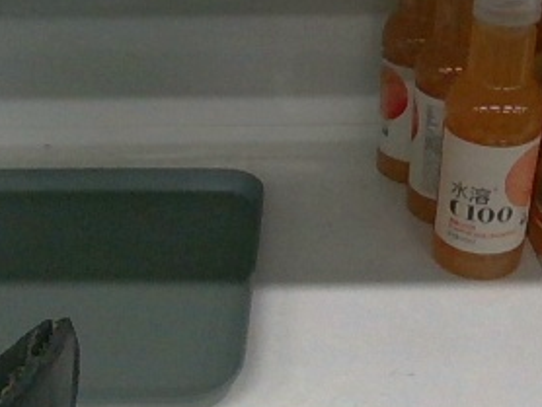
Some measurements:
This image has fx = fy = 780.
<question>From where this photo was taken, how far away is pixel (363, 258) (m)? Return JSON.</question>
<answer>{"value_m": 0.551}</answer>
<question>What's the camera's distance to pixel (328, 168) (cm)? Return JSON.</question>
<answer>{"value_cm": 65.4}</answer>
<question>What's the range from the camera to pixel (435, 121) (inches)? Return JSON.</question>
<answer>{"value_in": 21.0}</answer>
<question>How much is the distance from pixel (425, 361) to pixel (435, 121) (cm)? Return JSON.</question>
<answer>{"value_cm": 16.7}</answer>
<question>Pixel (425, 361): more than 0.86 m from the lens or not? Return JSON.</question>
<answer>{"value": false}</answer>
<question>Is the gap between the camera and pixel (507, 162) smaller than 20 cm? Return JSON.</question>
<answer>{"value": false}</answer>
